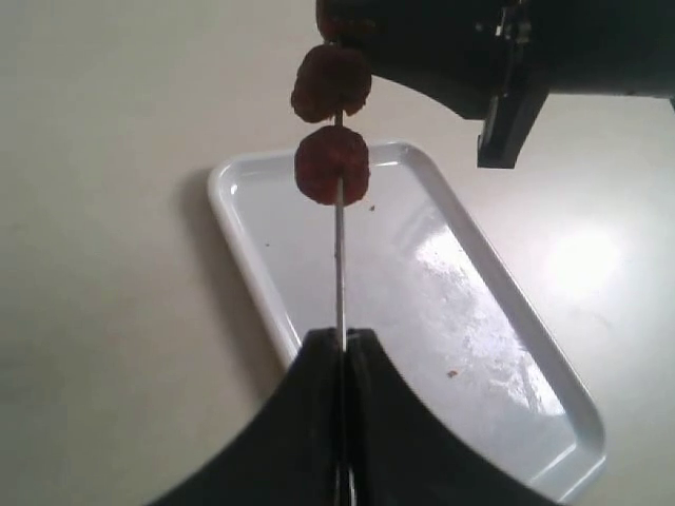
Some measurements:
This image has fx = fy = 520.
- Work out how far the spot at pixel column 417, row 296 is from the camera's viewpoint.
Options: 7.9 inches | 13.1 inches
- 13.1 inches
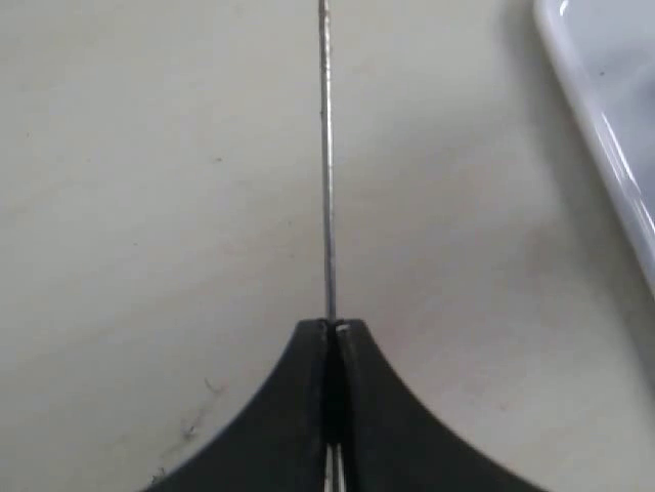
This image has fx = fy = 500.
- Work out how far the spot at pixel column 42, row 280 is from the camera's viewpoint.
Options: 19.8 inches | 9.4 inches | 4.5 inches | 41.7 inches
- 9.4 inches
